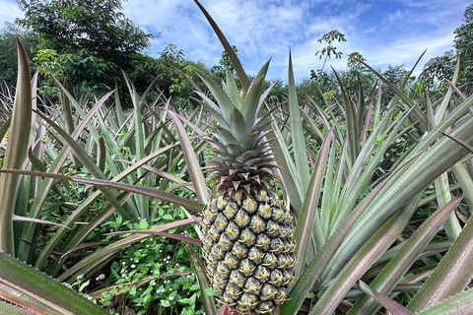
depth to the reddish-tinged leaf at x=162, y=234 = 41.7 centimeters
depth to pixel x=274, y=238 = 35.8 centimeters
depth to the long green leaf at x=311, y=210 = 42.3 centimeters
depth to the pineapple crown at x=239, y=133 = 36.3 centimeters
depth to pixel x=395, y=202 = 35.5 centimeters
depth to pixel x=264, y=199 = 35.4 centimeters
